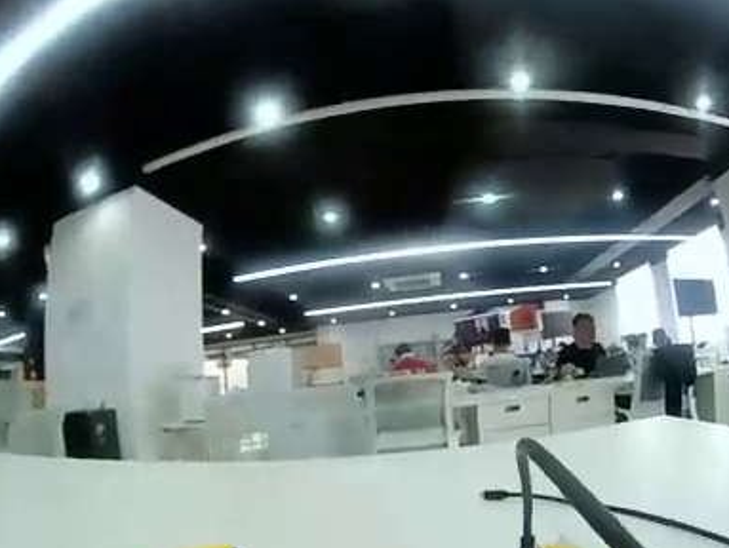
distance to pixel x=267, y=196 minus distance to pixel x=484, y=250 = -3.3 feet
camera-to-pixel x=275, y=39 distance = 7.1 feet
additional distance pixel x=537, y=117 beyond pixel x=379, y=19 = 2.8 feet
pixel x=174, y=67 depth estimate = 7.2 feet
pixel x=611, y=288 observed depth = 17.3 feet
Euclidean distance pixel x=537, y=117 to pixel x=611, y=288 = 11.8 feet
